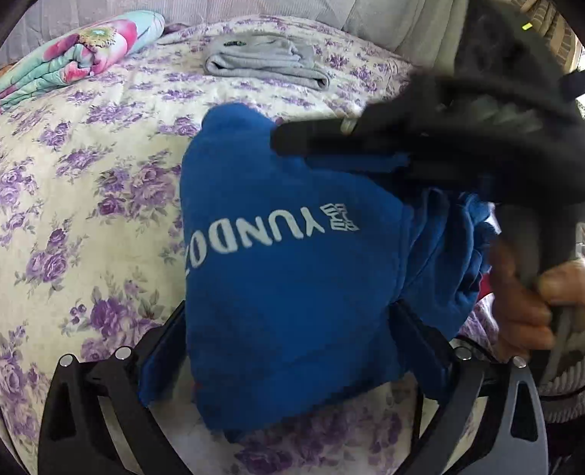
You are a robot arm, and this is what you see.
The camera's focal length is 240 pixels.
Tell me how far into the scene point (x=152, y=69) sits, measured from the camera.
29.3 cm
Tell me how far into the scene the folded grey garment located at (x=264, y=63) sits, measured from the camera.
33.3 cm
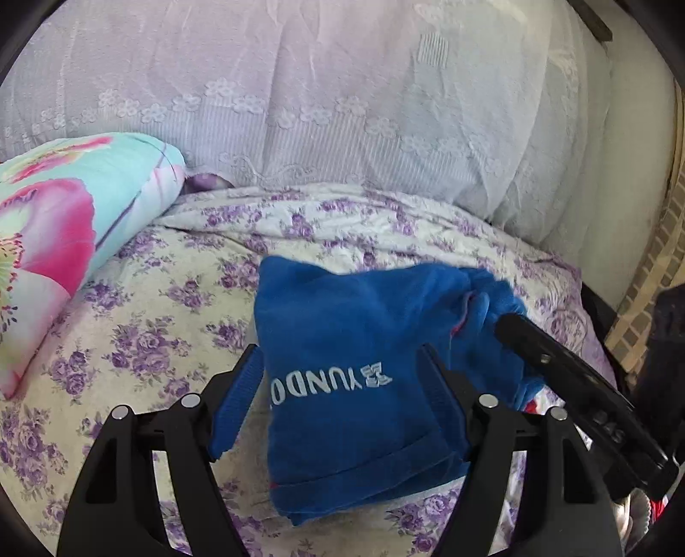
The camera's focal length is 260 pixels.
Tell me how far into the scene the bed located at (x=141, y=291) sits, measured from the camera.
22.3 cm
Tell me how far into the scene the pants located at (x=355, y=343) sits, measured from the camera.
15.8 cm
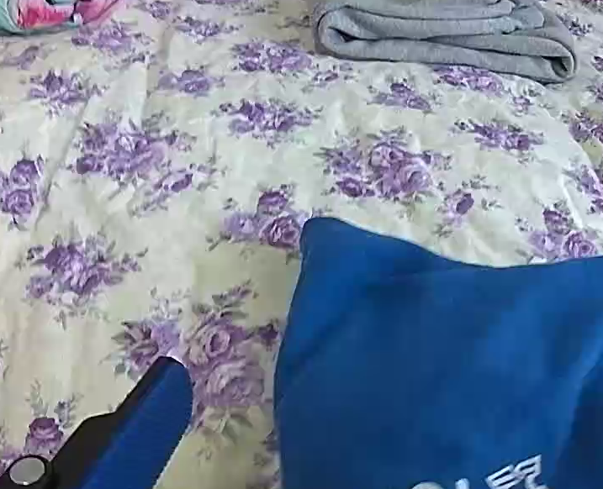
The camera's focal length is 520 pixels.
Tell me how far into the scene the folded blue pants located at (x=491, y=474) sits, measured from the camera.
12.9 cm
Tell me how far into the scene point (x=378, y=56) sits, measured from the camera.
41.4 cm
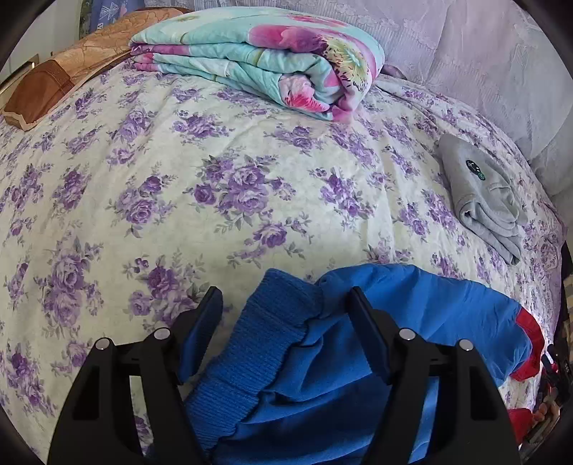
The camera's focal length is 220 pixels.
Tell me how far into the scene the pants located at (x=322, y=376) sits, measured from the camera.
9.1 cm
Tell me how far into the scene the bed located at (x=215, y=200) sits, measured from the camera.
15.4 cm
